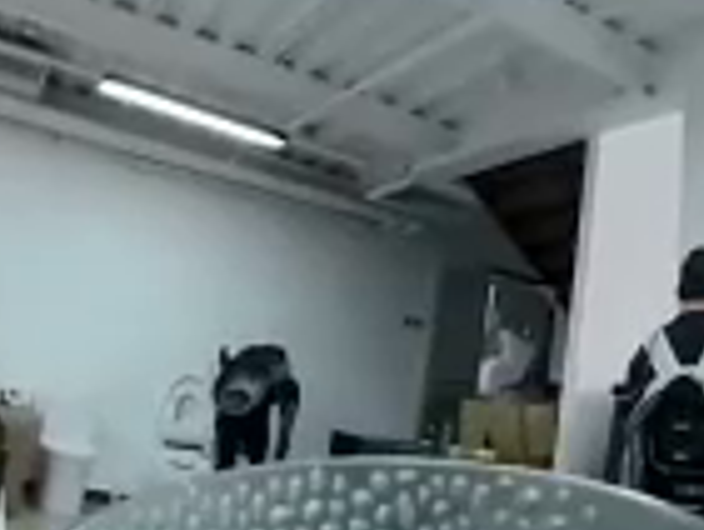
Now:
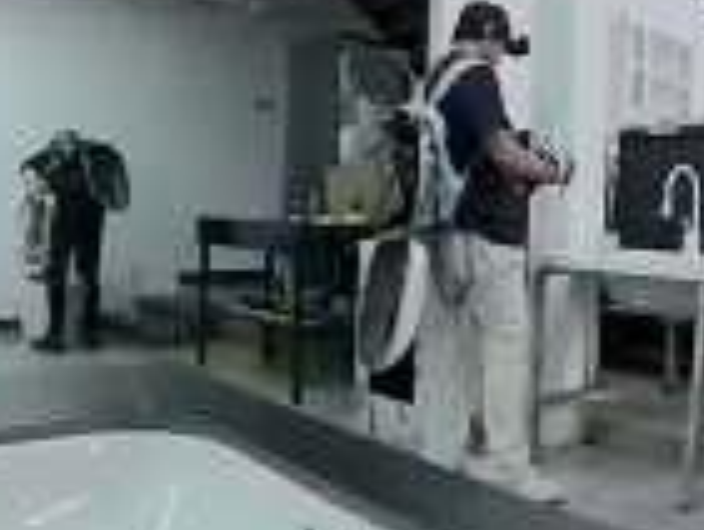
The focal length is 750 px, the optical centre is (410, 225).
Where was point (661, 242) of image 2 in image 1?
out of view
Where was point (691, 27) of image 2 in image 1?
out of view
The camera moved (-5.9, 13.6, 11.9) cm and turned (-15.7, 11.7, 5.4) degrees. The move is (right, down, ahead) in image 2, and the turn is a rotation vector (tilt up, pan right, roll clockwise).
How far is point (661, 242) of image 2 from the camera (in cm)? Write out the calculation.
Same point in image 1: out of view, so can't triangulate
Depth by eye ~ 275.2 cm
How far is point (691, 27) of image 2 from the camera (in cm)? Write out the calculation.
Same point in image 1: out of view, so can't triangulate
Depth by eye ~ 513.6 cm
